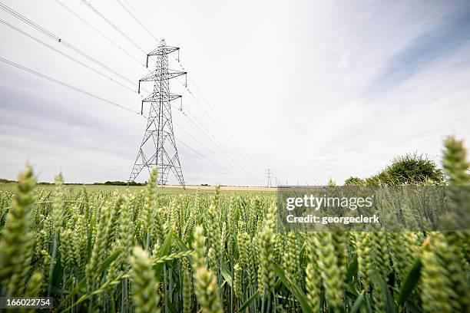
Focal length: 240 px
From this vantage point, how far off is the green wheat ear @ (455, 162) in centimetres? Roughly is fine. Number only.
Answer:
40
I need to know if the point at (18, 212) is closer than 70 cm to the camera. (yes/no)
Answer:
Yes
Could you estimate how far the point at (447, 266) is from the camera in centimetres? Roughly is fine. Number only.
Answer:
40
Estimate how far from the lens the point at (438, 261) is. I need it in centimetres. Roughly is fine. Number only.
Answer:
40
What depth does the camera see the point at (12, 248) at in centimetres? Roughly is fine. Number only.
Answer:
40
